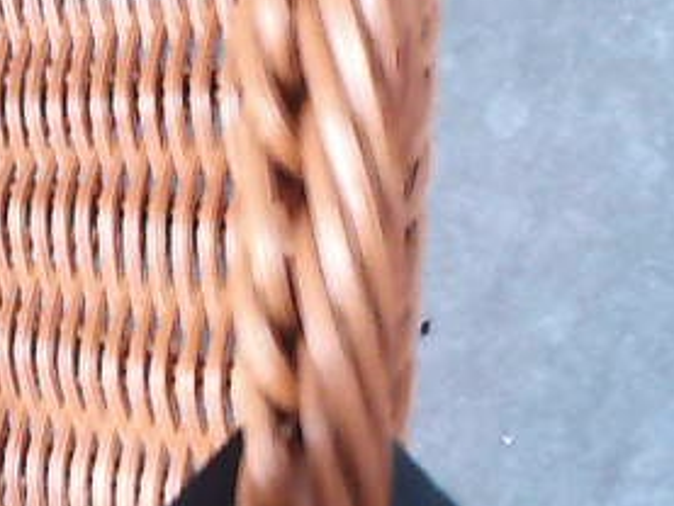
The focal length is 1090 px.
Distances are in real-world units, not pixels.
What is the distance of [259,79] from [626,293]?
0.627 feet

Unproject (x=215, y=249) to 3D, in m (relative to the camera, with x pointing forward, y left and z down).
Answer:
(0.187, 0.021, -0.001)

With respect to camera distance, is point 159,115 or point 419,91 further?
point 159,115

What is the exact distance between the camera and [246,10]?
100mm

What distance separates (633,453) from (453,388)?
46mm

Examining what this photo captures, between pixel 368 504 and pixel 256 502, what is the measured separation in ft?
0.033

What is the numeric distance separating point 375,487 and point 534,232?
0.618 feet

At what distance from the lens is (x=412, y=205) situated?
10.6 cm

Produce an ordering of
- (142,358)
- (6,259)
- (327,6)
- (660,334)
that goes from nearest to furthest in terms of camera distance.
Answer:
(327,6), (142,358), (6,259), (660,334)

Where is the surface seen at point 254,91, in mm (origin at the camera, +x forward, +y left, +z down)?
(99, 8, -15)

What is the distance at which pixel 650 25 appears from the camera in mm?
276

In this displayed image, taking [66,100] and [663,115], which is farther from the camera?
[663,115]

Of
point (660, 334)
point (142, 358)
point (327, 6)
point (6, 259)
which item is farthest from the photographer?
point (660, 334)

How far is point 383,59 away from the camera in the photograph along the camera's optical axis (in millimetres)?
97

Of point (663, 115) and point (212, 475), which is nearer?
point (212, 475)

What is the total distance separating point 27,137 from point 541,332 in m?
0.135

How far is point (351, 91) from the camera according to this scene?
9.6cm

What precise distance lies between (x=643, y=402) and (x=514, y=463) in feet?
0.114

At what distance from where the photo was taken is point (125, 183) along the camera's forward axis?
0.664 ft

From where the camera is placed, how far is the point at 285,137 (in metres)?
0.098

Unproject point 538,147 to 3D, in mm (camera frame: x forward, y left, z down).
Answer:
(281, -52, -27)

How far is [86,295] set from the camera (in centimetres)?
20.4

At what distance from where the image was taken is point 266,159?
0.326 ft
